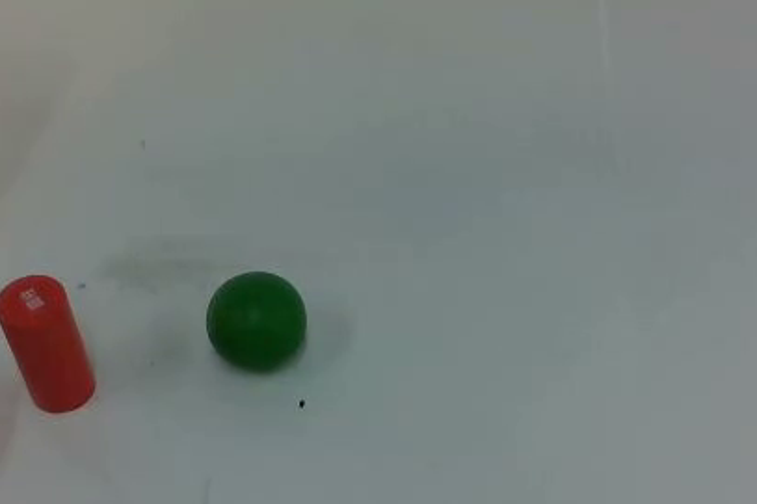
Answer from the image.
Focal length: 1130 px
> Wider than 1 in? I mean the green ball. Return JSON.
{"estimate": true}
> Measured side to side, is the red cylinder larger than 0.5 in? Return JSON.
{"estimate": true}
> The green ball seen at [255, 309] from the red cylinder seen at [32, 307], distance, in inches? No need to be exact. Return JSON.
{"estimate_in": 4}
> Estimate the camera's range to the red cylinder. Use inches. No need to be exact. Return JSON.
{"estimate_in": 18}
